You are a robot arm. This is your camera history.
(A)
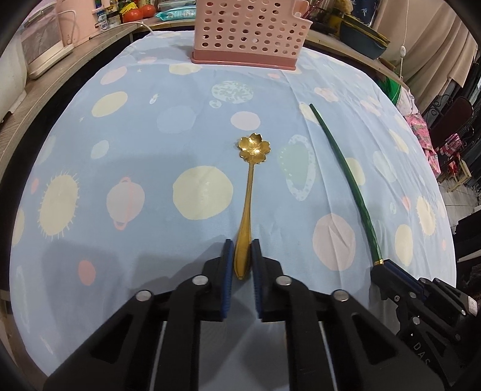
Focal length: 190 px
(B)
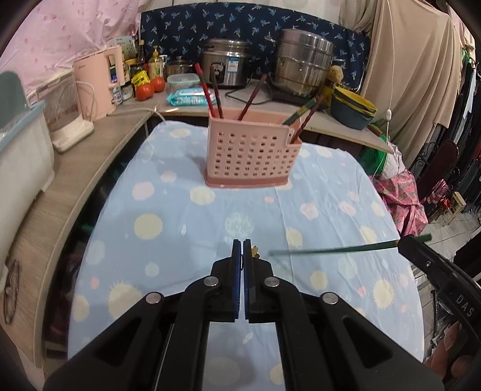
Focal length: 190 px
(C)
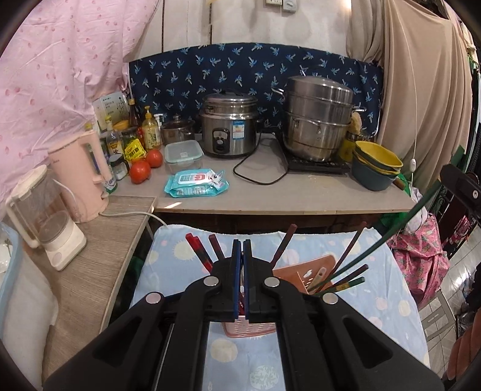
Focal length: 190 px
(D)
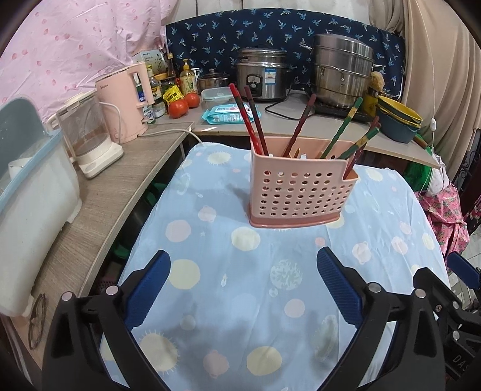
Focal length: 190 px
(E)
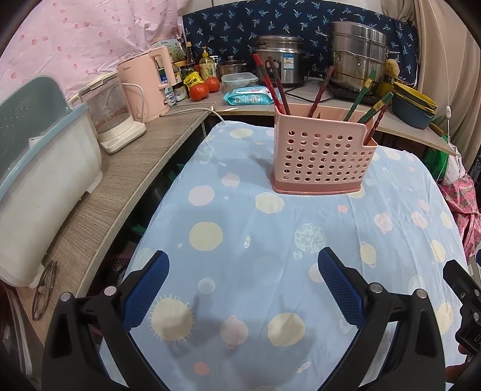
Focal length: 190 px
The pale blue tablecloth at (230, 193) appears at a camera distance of 333 millimeters.
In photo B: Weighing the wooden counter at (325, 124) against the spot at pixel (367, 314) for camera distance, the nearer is the spot at pixel (367, 314).
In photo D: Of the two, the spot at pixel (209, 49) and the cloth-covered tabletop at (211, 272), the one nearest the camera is the cloth-covered tabletop at (211, 272).
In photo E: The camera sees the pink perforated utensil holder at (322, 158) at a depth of 275 millimeters.
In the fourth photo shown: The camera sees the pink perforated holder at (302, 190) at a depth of 274 millimeters.
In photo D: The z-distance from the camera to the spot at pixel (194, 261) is 282 millimeters.
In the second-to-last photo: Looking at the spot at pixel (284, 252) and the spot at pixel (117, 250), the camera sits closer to the spot at pixel (284, 252).
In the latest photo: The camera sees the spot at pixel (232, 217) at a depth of 299 millimeters.
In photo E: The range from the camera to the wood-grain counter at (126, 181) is 331 millimeters.
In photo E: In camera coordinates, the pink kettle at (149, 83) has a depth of 470 millimeters.
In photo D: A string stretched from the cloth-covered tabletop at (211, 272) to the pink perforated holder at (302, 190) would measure 188 millimeters.
